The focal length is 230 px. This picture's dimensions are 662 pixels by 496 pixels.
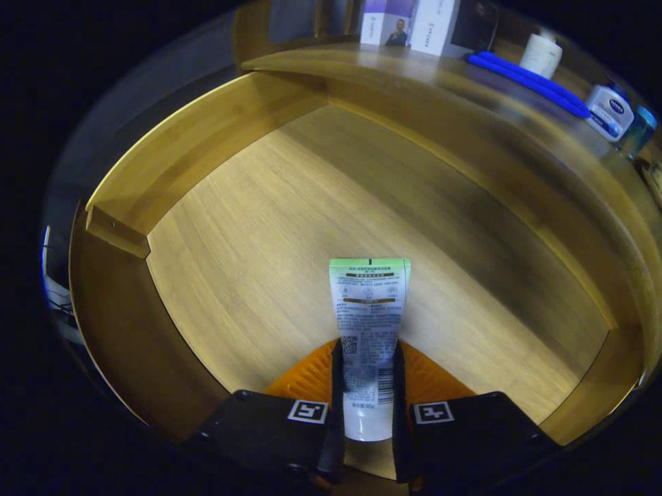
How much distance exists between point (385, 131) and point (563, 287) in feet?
0.89

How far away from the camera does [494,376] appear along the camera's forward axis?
0.379 feet

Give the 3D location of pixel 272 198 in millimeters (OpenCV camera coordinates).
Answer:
(-55, -51, 199)

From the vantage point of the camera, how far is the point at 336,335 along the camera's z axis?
0.482 feet

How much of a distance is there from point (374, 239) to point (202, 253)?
0.15m

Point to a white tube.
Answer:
(368, 324)

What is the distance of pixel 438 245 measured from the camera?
0.16 meters

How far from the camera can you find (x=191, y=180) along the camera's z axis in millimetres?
211

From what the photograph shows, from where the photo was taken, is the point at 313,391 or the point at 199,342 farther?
the point at 199,342

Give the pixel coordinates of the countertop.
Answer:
(450, 90)

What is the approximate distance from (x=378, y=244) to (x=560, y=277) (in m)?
0.19

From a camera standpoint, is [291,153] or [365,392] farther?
[291,153]

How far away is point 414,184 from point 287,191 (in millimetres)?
115

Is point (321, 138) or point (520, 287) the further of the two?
point (321, 138)

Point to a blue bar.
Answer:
(527,83)

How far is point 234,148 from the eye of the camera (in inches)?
8.64

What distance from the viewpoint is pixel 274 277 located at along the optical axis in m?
0.17

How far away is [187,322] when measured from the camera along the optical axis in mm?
164

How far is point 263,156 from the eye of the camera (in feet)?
0.73

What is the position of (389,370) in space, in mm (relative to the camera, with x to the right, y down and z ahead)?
(30, 81, 109)

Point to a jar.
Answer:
[609,111]
